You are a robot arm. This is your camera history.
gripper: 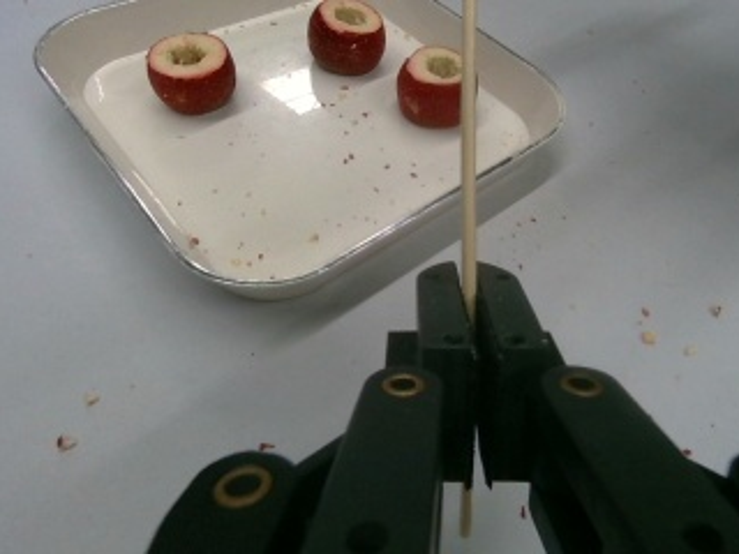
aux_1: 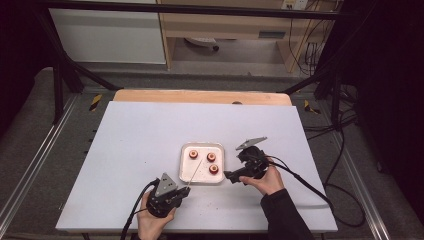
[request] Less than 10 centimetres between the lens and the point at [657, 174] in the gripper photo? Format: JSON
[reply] {"result": false}
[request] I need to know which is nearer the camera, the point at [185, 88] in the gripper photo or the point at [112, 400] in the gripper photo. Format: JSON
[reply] {"result": "point at [112, 400] in the gripper photo"}
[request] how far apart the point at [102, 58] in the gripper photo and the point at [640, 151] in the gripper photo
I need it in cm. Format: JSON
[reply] {"result_cm": 21.7}
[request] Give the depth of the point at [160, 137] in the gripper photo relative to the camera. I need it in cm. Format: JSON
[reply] {"result_cm": 18.3}
